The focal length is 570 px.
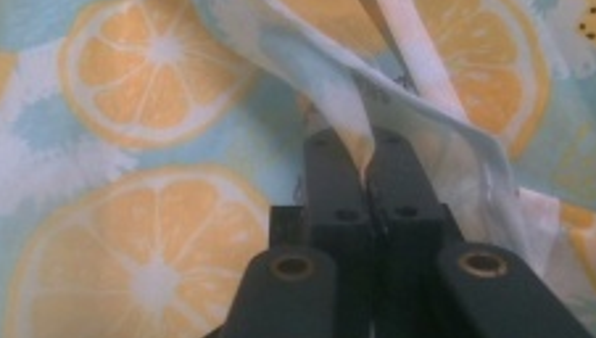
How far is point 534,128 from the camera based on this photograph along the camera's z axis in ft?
0.360

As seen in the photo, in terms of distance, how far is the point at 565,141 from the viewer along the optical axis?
4.23 inches

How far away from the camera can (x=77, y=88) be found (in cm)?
12.0

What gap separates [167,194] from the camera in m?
0.108

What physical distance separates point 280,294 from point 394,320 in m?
0.022

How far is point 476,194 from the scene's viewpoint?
3.94 inches

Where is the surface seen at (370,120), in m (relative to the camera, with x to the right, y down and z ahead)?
(0.014, -0.009, 0.109)

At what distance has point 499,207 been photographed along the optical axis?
3.85 inches

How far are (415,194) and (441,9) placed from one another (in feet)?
0.195

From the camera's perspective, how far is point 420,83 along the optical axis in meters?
0.113

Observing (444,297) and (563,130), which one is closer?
(444,297)

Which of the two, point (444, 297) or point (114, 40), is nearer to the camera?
point (444, 297)

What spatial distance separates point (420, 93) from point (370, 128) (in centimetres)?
1.5

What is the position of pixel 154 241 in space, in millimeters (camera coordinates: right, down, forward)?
(-29, 15, 118)

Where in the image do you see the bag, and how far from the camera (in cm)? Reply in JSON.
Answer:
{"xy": [141, 64], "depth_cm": 12.3}

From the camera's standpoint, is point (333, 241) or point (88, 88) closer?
point (333, 241)

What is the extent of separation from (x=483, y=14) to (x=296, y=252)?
0.079m

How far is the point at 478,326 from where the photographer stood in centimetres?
6.1
